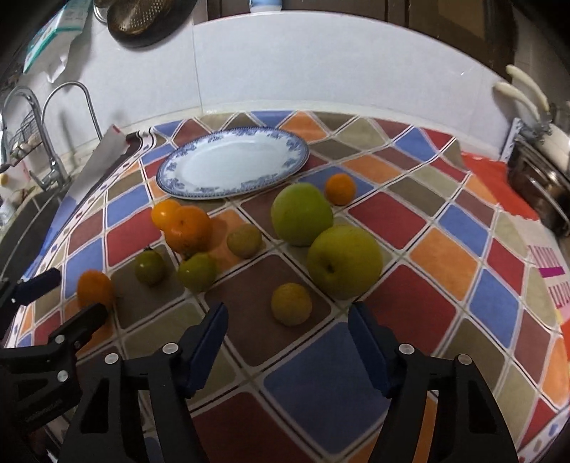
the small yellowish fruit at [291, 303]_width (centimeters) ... 3
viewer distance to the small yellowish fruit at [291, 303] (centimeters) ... 13
